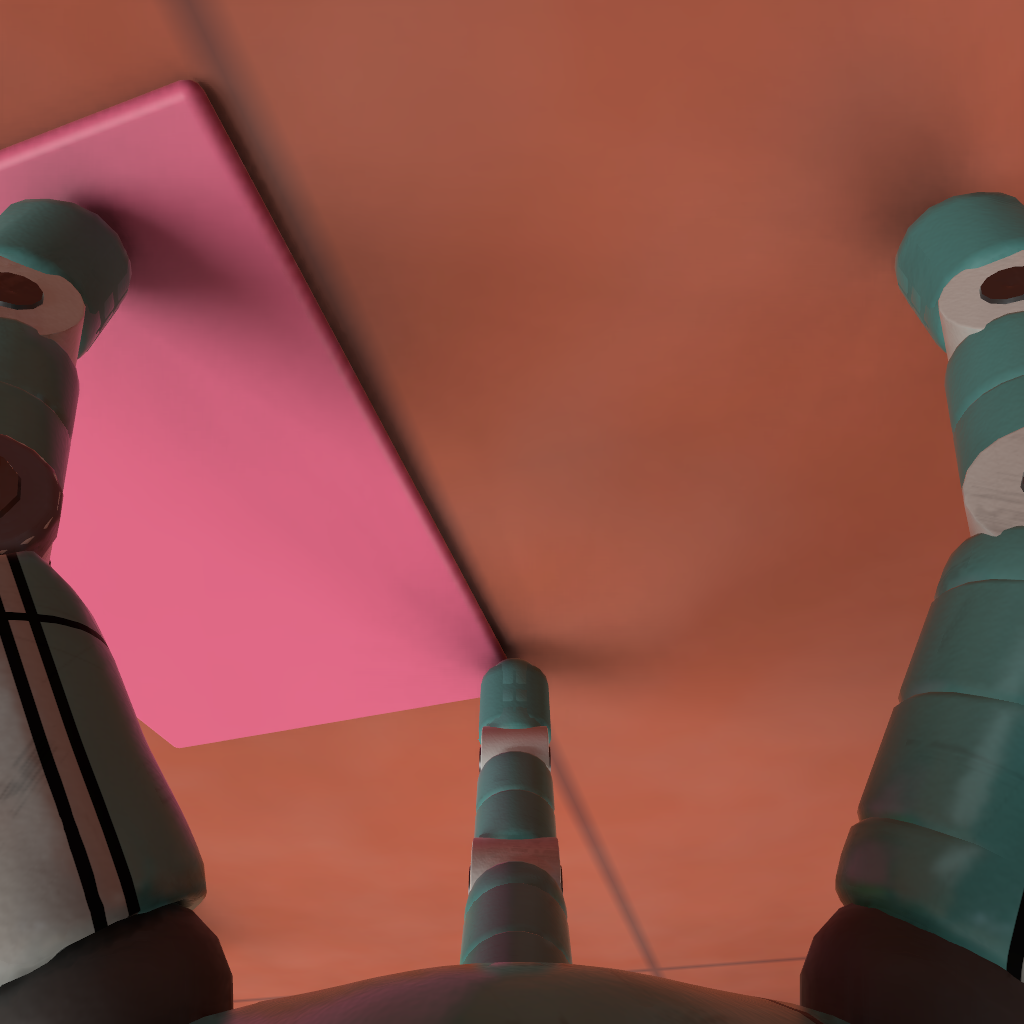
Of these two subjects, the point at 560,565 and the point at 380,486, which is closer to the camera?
the point at 380,486

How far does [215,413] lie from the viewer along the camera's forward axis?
119mm

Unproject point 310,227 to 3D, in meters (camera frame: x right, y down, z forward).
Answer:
(-0.029, -0.041, 0.102)

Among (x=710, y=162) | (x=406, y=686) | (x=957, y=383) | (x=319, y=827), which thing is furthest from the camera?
(x=319, y=827)

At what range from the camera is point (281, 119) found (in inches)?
3.63

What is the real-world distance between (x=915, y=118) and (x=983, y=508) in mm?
60

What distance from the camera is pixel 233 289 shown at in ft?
0.341

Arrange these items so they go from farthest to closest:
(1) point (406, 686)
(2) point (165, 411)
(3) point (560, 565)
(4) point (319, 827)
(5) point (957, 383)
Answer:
(4) point (319, 827) → (1) point (406, 686) → (3) point (560, 565) → (2) point (165, 411) → (5) point (957, 383)

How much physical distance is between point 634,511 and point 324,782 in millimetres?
141

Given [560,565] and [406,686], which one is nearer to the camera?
[560,565]

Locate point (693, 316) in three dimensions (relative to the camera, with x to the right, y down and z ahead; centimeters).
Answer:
(2.8, -3.0, 11.1)

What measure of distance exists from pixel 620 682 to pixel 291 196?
13.3 cm

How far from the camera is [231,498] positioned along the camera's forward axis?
0.132 meters

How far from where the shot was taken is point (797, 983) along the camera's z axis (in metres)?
0.377

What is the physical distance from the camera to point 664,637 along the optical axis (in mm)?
168

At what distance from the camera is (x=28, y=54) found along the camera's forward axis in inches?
3.43

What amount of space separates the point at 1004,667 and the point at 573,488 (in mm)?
89

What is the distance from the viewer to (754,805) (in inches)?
9.07

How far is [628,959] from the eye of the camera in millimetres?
347

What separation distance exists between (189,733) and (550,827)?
112mm

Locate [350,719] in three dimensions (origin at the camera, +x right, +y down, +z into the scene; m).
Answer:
(-0.044, 0.056, 0.194)

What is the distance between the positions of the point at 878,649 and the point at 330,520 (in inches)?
5.18

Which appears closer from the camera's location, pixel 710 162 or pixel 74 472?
pixel 710 162
